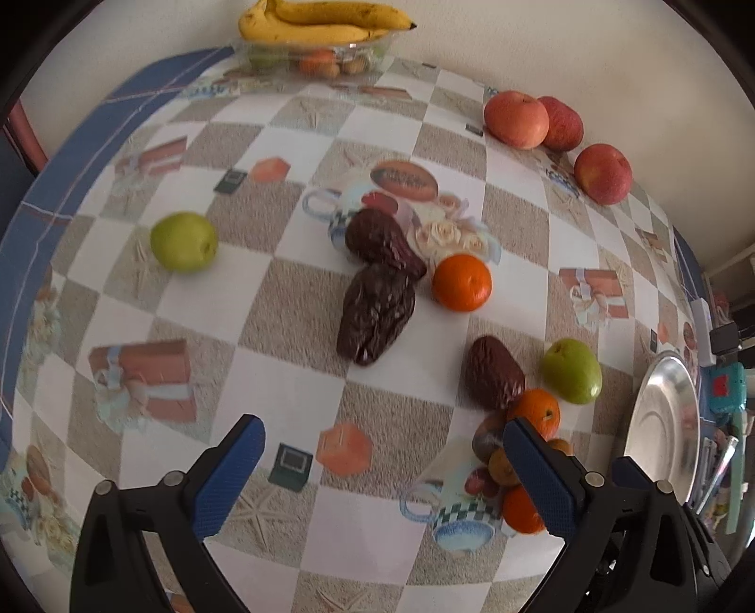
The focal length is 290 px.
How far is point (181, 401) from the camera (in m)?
0.132
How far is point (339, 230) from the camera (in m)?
0.175
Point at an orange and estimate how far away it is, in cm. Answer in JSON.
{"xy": [462, 284], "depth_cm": 15.1}
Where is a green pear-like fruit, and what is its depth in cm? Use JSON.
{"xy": [570, 367], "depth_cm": 14.9}
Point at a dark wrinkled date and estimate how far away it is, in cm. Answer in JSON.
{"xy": [378, 301], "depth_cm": 13.9}
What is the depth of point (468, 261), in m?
0.153
